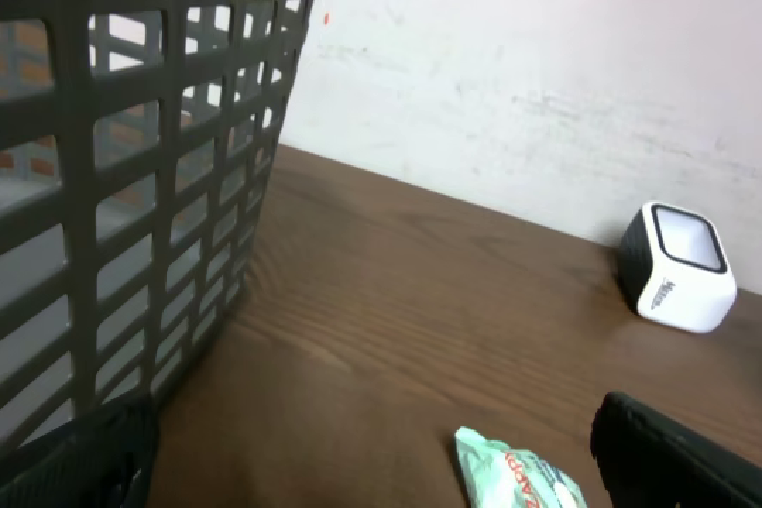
Q1. How far forward of the tool tip is the grey basket seen at <102, 103>, along the tool axis?
A1. about 4.0 cm

Q2. gripper-frame offset to the teal packet seen at <512, 480>?
A2. right by 7.4 cm; down by 13.8 cm; forward by 9.1 cm

Q3. teleop check: sideways distance from claw to the grey basket seen at <102, 103>?
A3. left by 6.2 cm

Q4. From what the wrist cam shows, up or down to be dead-on the grey basket seen at <102, 103>?
A4. up

